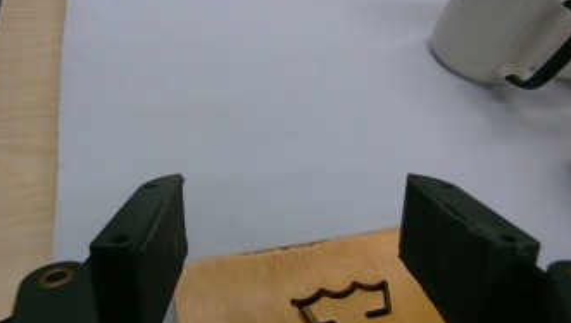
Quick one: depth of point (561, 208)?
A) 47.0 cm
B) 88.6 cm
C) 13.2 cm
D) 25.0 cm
D)
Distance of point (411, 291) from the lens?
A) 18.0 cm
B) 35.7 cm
A)
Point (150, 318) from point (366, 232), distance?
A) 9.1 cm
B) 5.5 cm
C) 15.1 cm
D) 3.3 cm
C)
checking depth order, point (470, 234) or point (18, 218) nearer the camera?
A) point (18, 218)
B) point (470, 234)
B)
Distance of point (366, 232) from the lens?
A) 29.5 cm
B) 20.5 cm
B)
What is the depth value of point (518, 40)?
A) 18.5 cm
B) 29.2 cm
B)
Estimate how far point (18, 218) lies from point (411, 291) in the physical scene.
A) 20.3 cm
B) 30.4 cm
A)
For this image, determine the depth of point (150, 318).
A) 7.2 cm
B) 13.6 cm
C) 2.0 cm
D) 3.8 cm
A)
